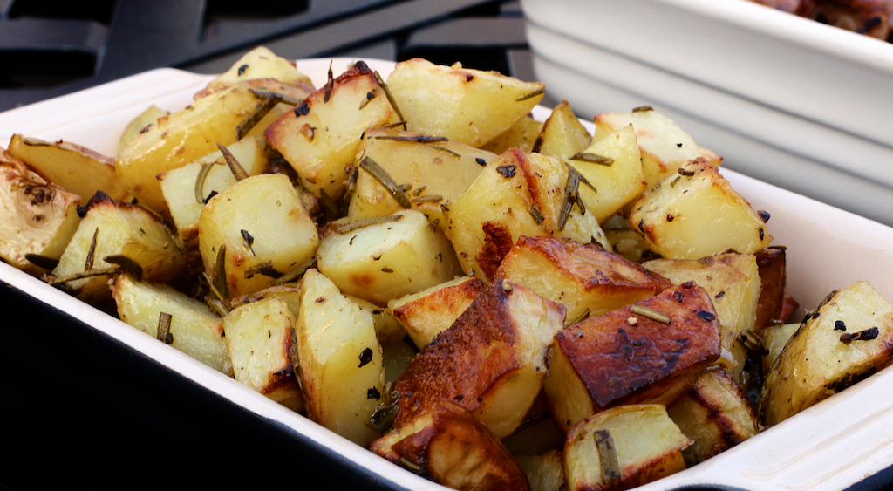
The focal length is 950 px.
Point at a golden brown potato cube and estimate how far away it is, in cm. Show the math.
Pixel: (633, 354)
Endpoints: (546, 393), (715, 315)
Span in pixels = √((715 - 546)² + (393 - 315)²) = 186 px
Real span ≈ 3.8 cm
Depth = focal length · real span / span in pixels = 950 · 3.8 / 186 = 19.4 cm
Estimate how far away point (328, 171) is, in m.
0.25
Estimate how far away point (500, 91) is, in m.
0.26
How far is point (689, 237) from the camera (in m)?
0.24
